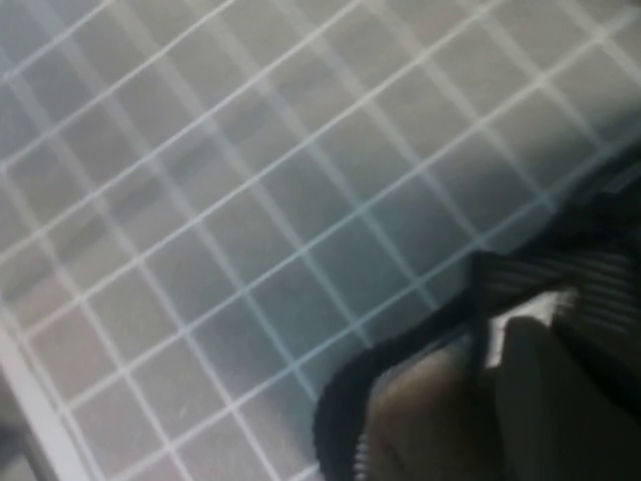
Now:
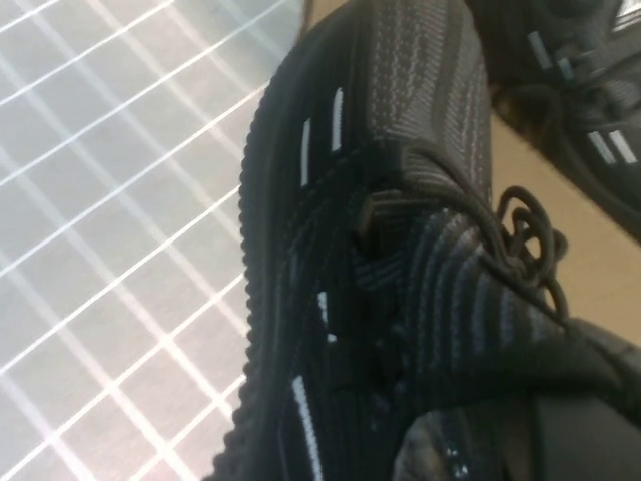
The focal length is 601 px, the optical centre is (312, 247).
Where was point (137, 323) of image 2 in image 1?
[331, 187]
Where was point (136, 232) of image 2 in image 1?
[339, 82]
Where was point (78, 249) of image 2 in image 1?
[276, 97]
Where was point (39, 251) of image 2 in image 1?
[237, 96]
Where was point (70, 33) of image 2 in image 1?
out of view
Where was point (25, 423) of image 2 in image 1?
[213, 276]
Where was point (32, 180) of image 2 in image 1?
[235, 15]
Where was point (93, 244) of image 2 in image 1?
[292, 92]
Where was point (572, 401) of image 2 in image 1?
on the gripper
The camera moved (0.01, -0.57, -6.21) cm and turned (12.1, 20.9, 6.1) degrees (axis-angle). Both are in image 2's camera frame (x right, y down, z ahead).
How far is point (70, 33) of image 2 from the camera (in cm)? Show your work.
In image 1: out of view, so can't triangulate
Depth by eye ≈ 42.0 cm
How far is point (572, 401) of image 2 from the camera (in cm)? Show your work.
In image 1: it moves with the camera, so can't triangulate
Depth by eye ≈ 8.9 cm
